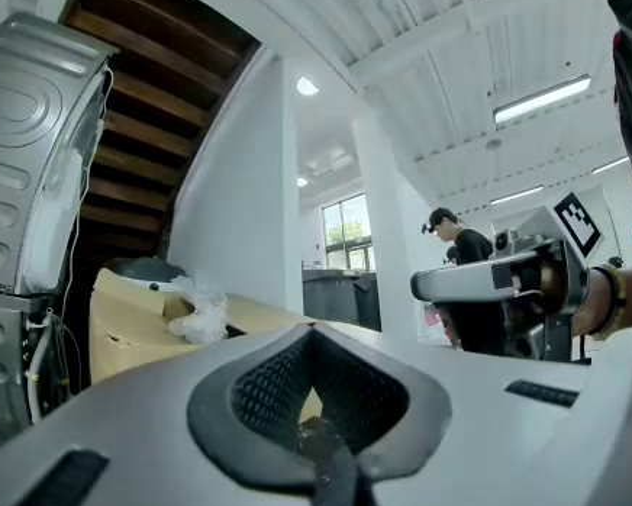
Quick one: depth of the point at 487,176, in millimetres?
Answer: 3338 millimetres from the camera.
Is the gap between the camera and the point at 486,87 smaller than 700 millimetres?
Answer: No
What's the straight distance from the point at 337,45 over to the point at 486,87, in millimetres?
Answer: About 1592 millimetres, straight-line.
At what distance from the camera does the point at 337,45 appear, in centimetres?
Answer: 121.6 centimetres, roughly.
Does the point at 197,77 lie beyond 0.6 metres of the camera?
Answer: Yes
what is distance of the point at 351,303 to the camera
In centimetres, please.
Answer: Estimated at 134.7 centimetres.
